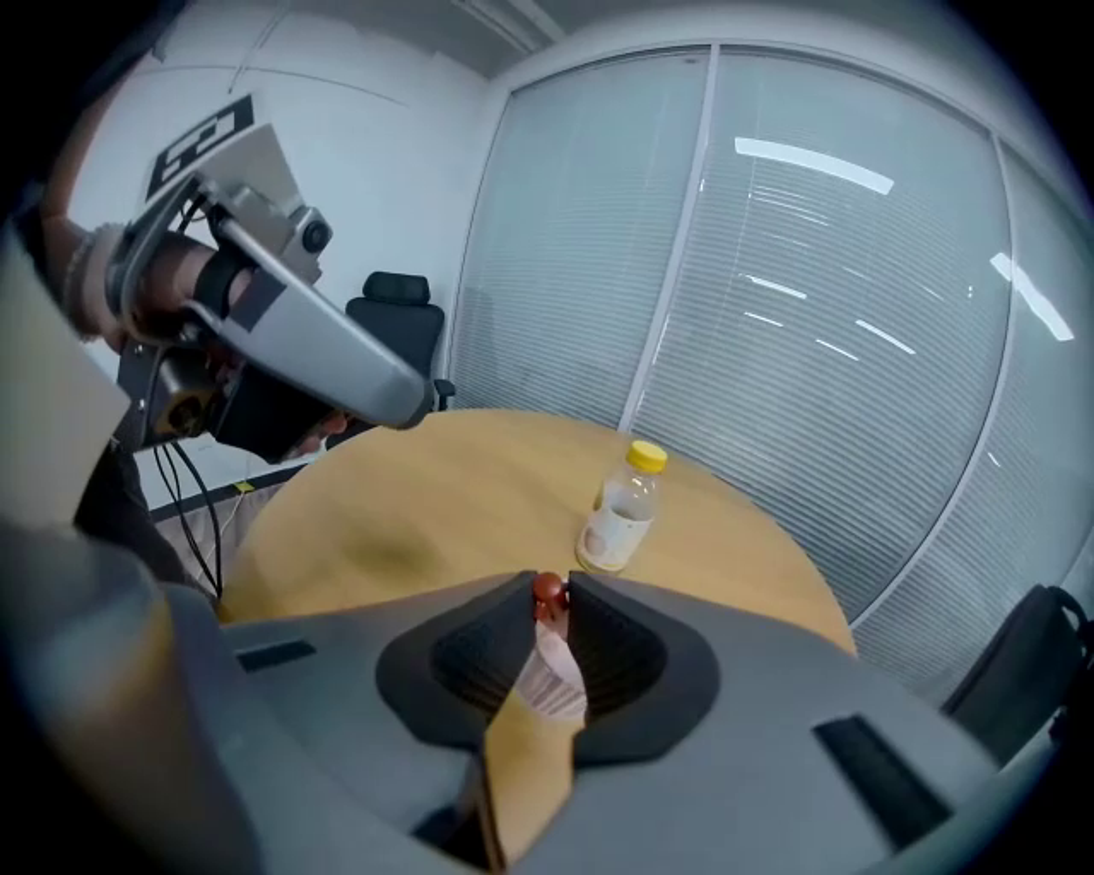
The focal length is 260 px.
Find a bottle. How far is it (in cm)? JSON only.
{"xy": [624, 508], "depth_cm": 26.2}
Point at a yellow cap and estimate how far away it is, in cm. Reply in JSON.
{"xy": [646, 457], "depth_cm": 25.1}
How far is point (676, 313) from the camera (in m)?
0.710
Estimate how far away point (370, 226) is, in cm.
96.6
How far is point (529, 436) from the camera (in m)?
0.653
